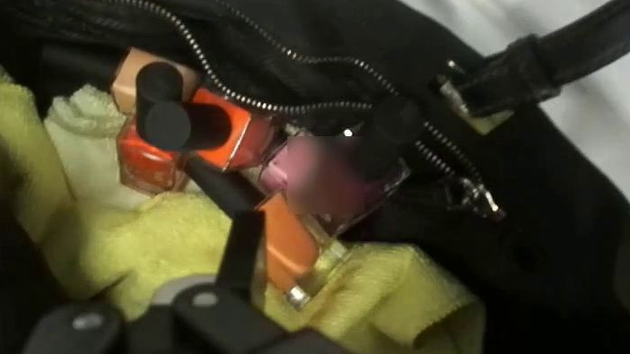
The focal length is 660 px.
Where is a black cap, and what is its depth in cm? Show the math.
Pixel: (386, 135)
Edges: (365, 122), (403, 151)
Size in the image = √((403 − 365)² + (151 − 122)²) = 48 px
Actual size ≈ 1.6 cm
Distance = focal length × actual size / size in the image = 660 × 1.6 / 48 = 22.0 cm
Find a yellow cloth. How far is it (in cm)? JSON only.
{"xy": [394, 310], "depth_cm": 27.1}
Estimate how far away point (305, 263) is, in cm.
27.8
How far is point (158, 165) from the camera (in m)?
0.270
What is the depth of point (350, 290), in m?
0.275
